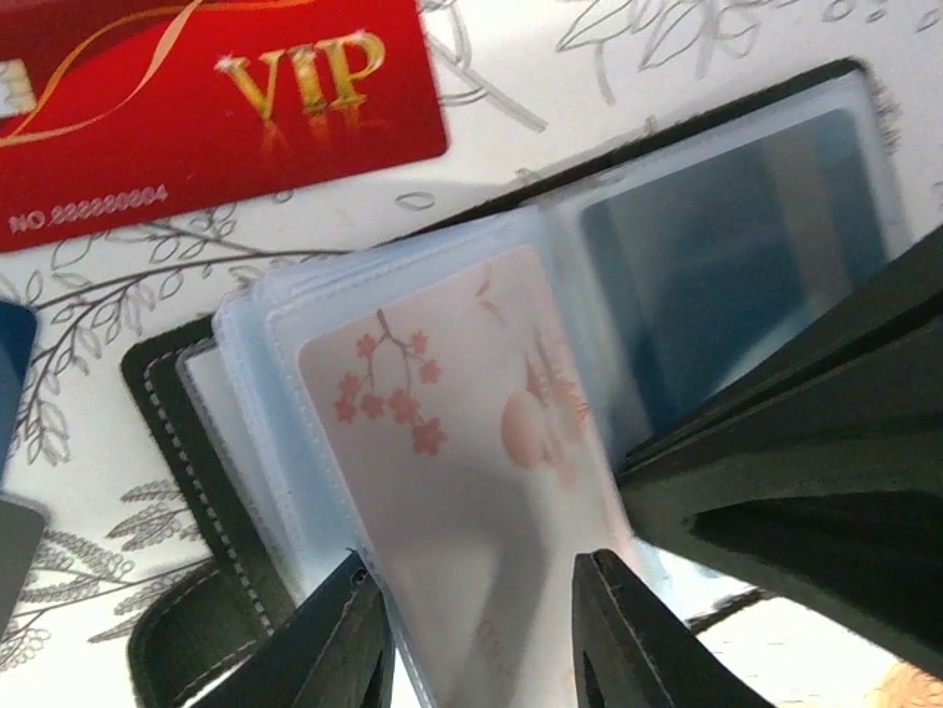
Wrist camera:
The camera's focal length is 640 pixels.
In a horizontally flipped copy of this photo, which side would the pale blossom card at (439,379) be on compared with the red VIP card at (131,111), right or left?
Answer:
left
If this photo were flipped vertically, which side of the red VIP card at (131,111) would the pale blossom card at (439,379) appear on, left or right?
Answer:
right
